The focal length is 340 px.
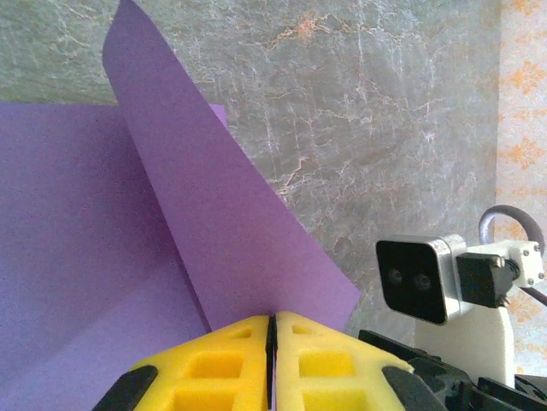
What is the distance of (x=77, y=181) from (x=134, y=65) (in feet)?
0.13

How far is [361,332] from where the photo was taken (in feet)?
0.68

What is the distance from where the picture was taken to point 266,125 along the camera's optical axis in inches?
6.42

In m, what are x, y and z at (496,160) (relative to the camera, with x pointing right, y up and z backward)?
(0.397, 0.080, -0.583)

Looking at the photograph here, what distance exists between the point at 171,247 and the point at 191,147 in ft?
0.18

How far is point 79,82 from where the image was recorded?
0.10 m

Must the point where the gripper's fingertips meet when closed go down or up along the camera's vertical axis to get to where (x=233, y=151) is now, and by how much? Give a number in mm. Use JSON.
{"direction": "up", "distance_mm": 49}

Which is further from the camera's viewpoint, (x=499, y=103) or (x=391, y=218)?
(x=499, y=103)

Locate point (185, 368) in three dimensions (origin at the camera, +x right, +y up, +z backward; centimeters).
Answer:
(-1.6, -3.1, -6.5)

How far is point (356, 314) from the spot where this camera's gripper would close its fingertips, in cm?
15.8

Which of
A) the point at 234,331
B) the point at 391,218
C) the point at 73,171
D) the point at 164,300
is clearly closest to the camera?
the point at 234,331

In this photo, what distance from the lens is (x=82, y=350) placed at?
10.4cm

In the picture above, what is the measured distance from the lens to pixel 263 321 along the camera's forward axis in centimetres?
8.4

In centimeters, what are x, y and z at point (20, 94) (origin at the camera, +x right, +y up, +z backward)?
(-6.9, 3.1, -9.2)

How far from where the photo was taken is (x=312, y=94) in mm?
190

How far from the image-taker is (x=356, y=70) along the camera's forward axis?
0.738 feet

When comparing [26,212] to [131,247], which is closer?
[26,212]

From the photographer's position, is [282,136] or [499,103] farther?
[499,103]

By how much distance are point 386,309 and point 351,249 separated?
0.08 metres

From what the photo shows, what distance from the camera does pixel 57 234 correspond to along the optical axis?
0.10m

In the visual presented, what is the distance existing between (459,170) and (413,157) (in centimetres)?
15.6

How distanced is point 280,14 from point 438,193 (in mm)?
272

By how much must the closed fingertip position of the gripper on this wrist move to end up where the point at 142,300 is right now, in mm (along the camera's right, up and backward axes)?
(-46, 1, -25)

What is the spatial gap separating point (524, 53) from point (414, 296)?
2.211ft

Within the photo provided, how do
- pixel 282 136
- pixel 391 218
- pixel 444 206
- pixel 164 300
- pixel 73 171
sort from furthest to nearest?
pixel 444 206 → pixel 391 218 → pixel 282 136 → pixel 164 300 → pixel 73 171

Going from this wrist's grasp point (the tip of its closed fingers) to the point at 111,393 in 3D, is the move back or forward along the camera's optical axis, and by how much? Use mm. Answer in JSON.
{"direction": "back", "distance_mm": 37}

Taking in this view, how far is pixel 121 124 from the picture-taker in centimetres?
11.0
